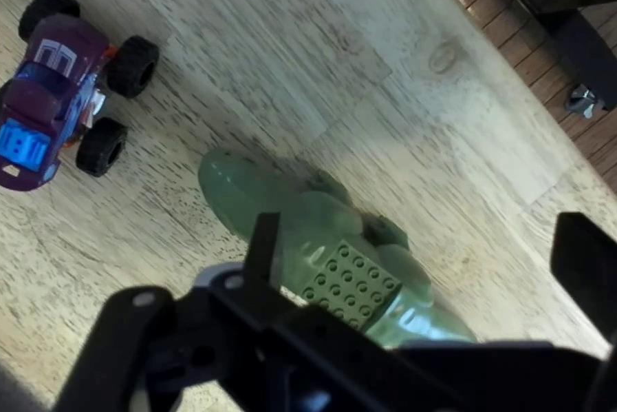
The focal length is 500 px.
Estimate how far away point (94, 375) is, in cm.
8.6
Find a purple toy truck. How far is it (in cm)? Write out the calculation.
Pixel: (43, 96)
Opposite edges: (30, 191), (95, 26)
Size in the image = √((95 − 30)² + (191 − 26)²) = 177 px
Actual size ≈ 7.3 cm
Depth = focal length × actual size ÷ size in the image = 500 × 7.3 ÷ 177 = 20.6 cm
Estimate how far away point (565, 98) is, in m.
1.124
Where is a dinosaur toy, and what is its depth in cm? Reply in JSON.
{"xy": [322, 222], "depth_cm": 20.8}
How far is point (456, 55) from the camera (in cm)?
24.0
